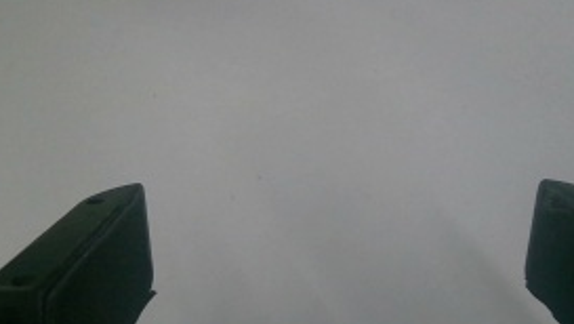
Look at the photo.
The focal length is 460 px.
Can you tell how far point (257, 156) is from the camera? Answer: Somewhere near 182 millimetres.
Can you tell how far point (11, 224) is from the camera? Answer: Somewhere near 159 millimetres.
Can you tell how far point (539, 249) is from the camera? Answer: Somewhere near 88 millimetres.
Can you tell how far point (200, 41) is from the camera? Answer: Somewhere near 220 millimetres.
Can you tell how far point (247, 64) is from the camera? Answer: Somewhere near 213 millimetres.
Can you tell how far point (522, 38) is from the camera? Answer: Somewhere near 238 millimetres.
